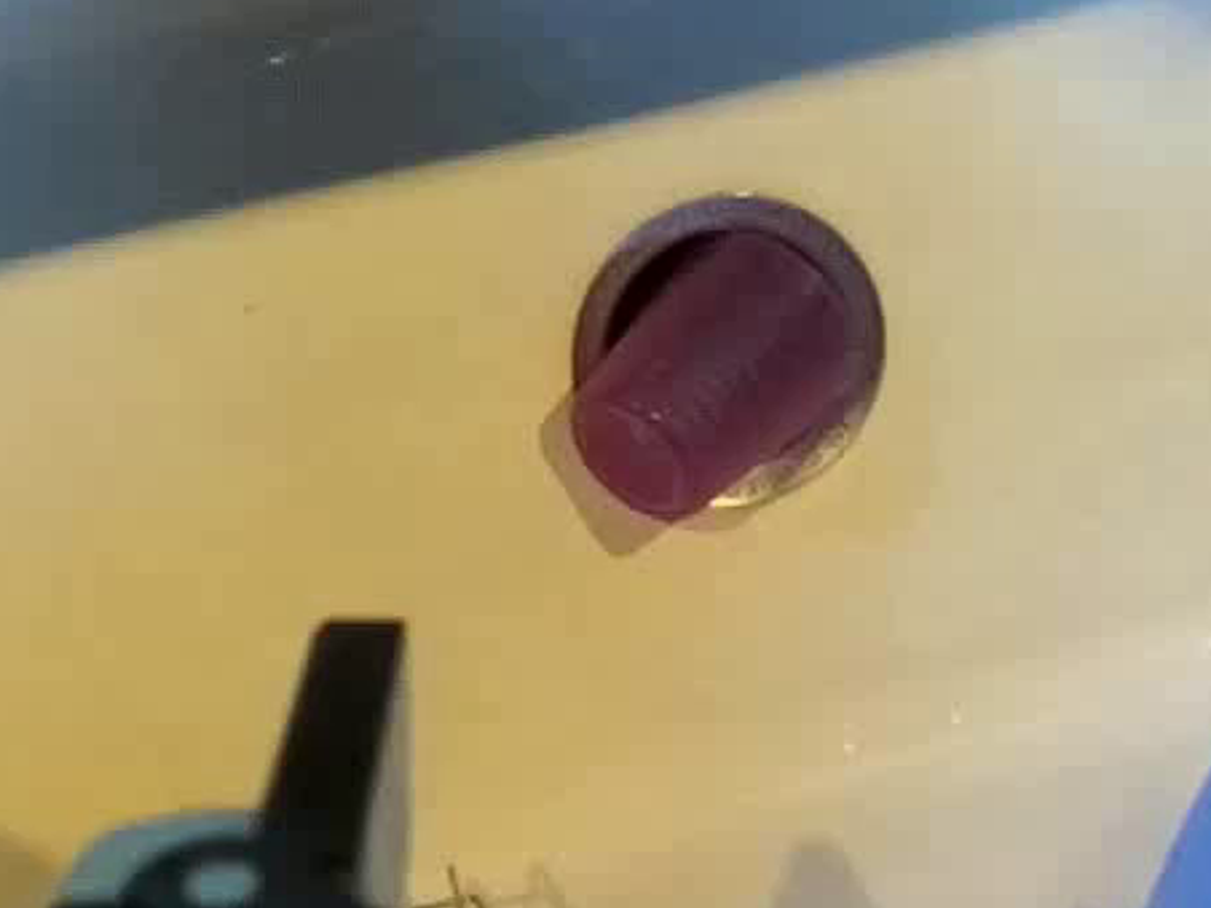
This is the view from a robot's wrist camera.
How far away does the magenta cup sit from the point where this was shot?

Approx. 0.66 metres

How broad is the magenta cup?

Approx. 0.07 metres

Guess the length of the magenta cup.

Approx. 0.11 metres

